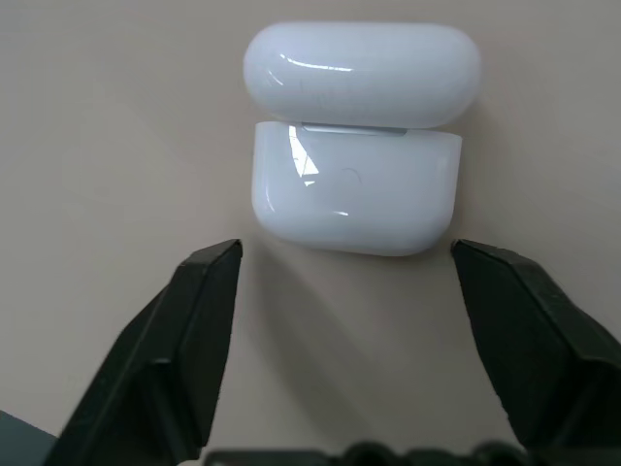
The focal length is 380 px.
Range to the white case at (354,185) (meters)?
I'd estimate 0.086 meters.

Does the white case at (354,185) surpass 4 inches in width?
no

